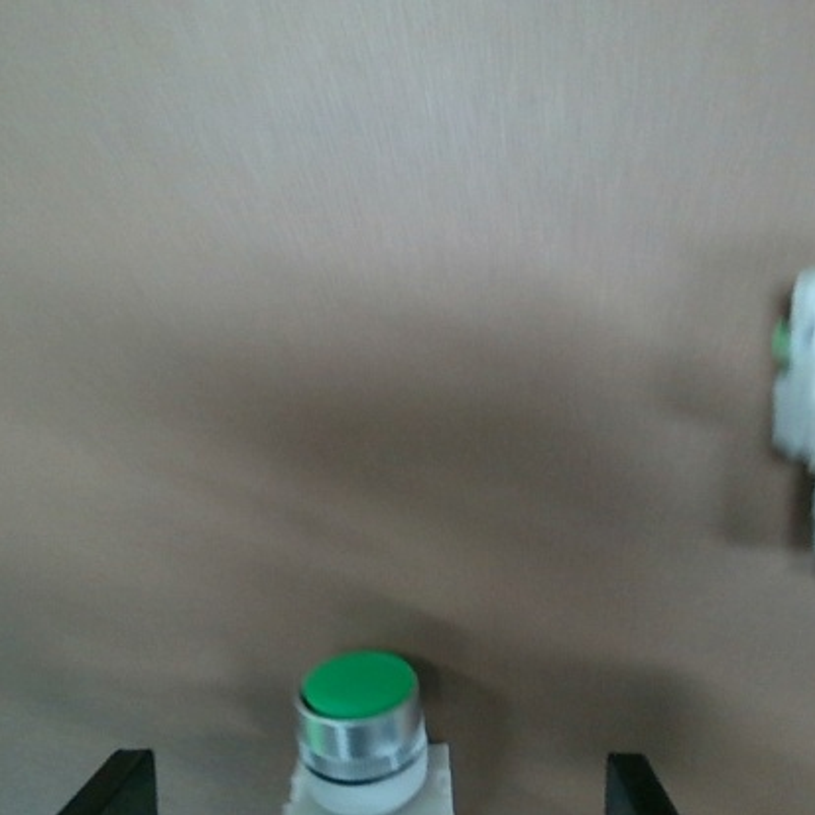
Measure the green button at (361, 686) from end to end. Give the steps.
True span ≈ 2.4 cm
Opposite edges: (304, 686), (414, 686)
Apparent span = 414 - 304 = 110 px
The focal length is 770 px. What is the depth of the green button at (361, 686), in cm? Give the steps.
Distance = focal length * true span / apparent span = 770 * 2.4 / 110 = 16.8 cm
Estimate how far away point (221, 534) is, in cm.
16.9
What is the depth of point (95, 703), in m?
0.18
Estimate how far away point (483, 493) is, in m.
0.17
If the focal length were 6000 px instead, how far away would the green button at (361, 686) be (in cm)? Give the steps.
Distance = focal length * true span / apparent span = 6000 * 2.4 / 110 = 130.9 cm
